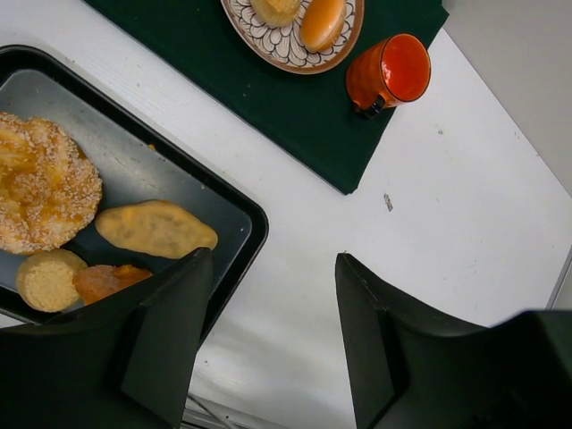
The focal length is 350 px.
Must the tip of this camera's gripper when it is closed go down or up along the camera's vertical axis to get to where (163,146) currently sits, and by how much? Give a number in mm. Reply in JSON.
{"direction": "up", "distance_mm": 99}

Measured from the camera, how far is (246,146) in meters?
0.461

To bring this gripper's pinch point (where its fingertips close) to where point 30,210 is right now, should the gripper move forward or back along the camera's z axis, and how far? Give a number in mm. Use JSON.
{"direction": "forward", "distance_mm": 152}

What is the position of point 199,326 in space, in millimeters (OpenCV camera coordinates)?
(-32, 41, 132)

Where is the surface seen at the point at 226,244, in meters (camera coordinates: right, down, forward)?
(-0.078, 0.035, 0.461)

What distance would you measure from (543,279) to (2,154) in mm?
997

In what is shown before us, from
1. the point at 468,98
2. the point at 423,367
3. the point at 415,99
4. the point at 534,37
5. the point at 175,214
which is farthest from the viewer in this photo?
the point at 468,98

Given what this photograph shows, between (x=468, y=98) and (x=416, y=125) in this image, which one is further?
(x=468, y=98)

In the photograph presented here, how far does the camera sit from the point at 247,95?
0.446 metres

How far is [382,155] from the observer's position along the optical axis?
0.563 m

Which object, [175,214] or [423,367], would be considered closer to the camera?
[423,367]

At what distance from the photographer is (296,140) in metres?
0.482

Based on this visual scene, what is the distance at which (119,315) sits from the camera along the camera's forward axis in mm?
79

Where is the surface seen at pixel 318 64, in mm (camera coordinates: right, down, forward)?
(43, -202, 462)

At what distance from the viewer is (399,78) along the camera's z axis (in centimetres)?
49.3

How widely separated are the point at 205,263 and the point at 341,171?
1.328ft

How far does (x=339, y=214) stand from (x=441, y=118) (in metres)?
0.269

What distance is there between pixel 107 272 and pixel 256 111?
0.260 m

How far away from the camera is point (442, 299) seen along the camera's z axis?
25.80 inches

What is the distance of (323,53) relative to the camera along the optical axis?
471mm

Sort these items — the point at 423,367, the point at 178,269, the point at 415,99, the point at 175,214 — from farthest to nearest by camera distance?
the point at 415,99
the point at 175,214
the point at 178,269
the point at 423,367

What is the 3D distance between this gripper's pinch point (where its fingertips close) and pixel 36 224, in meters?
0.261

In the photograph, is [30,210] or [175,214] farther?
[175,214]

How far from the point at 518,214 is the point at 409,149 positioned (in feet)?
1.119

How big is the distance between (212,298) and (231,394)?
14.5 centimetres

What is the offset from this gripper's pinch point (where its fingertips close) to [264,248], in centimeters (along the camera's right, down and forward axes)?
(-2.3, 2.6, 33.7)

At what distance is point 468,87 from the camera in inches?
25.03
